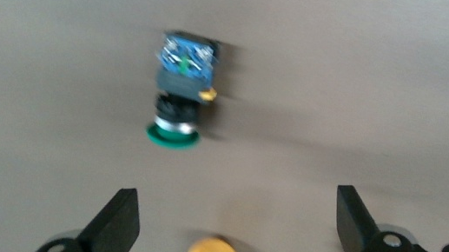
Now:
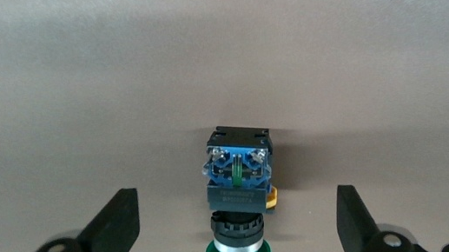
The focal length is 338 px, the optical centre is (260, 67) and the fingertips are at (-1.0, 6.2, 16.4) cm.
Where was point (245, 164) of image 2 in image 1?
[191, 58]
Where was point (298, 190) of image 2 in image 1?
[234, 100]
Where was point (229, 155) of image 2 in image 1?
[180, 47]
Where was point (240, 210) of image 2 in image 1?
[181, 95]
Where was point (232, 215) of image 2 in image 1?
[173, 98]
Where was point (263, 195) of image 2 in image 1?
[202, 88]
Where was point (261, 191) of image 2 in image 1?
[201, 83]
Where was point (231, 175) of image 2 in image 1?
[179, 65]
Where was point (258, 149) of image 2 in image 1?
[203, 46]
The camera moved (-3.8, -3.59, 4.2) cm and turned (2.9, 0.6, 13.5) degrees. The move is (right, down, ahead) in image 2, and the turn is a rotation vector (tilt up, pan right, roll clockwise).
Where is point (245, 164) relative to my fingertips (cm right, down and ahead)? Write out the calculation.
Match in image 1: (191, 58)
Lens distortion: small
Without the rotation = (191, 58) rotated by (-2.9, -0.6, -13.5) degrees = (189, 92)
Parallax in y = 92 - 164 = -72 px
Pixels from centre = 92 - 67 = 25 px
Depth = (focal length * move down - pixels from centre * move ahead) / parallax = (338 * (-3.59) - 25 * 4.2) / (-72) = (-1213.42 - 105) / (-72) = -1318.42 / (-72) = 18.3 cm
Right of the camera = (x - centre x) * depth / focal length = (245 - 260) * 18.3 / 338 = -0.8 cm
Down from the camera = (y - centre y) * depth / focal length = (164 - 67) * 18.3 / 338 = 5.3 cm
Offset = (right, down, depth) - fingertips = (-0.8, 5.3, 18.3) - (-1.0, 6.2, 16.4) = (0.2, -0.9, 1.9) cm
Between the fingers? no
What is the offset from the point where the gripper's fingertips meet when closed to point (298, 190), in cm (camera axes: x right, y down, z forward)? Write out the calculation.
Match in image 1: (234, 100)
Lens distortion: small
Without the rotation = (234, 100) rotated by (-2.9, -0.6, -13.5) degrees = (241, 123)
Parallax in y = 123 - 190 = -67 px
Pixels from centre = 123 - 67 = 56 px
Depth = (focal length * move down - pixels from centre * move ahead) / parallax = (338 * (-3.59) - 56 * 4.2) / (-67) = (-1213.42 - 235.2) / (-67) = -1448.62 / (-67) = 21.6 cm
Right of the camera = (x - centre x) * depth / focal length = (298 - 260) * 21.6 / 338 = 2.4 cm
Down from the camera = (y - centre y) * depth / focal length = (190 - 67) * 21.6 / 338 = 7.9 cm
Offset = (right, down, depth) - fingertips = (2.4, 7.9, 21.6) - (-1.0, 6.2, 16.4) = (3.4, 1.7, 5.2) cm
Between the fingers? no
